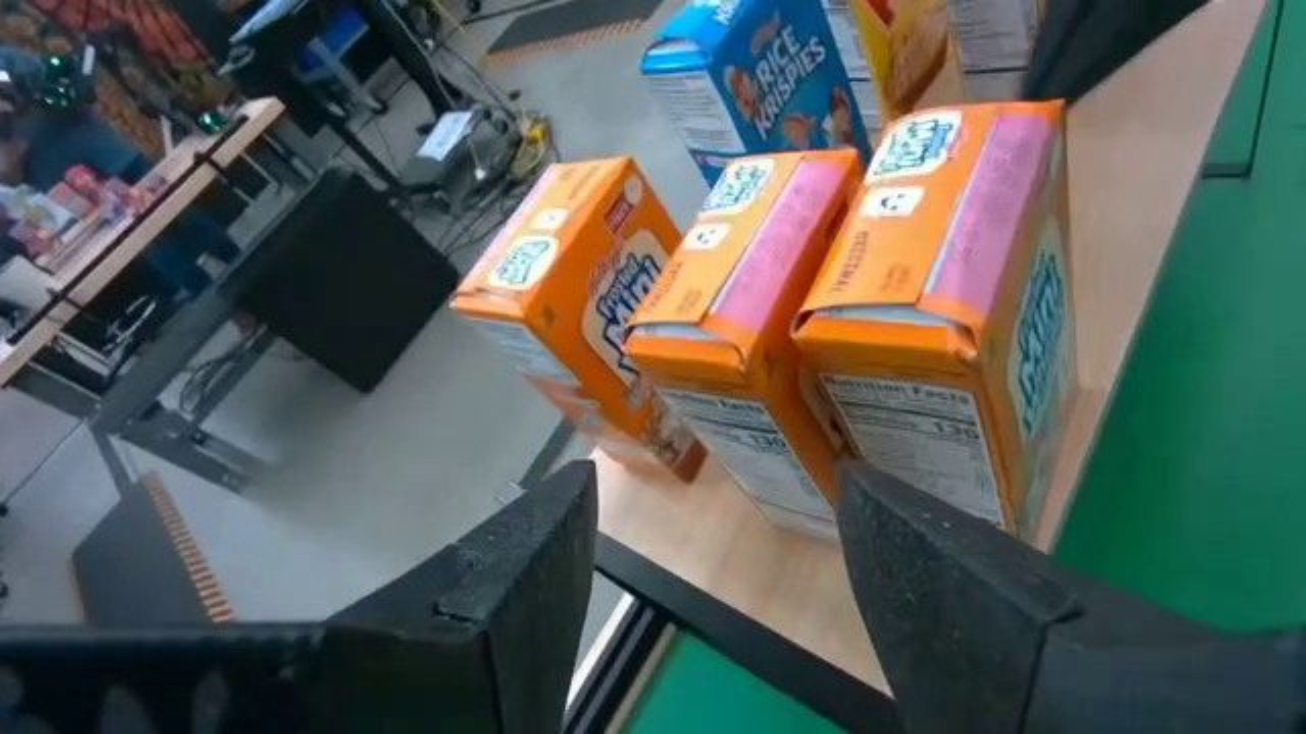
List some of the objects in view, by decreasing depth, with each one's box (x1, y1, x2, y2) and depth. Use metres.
- yellow cereal box: [849, 0, 963, 122]; 0.344 m
- wooden table: [594, 0, 1263, 691]; 0.278 m
- blue Rice Krispies box: [641, 0, 869, 184]; 0.260 m
- orange cereal box: [453, 157, 706, 481]; 0.215 m
- orange cereal box: [626, 149, 861, 538]; 0.155 m
- orange cereal box: [794, 102, 1077, 532]; 0.129 m

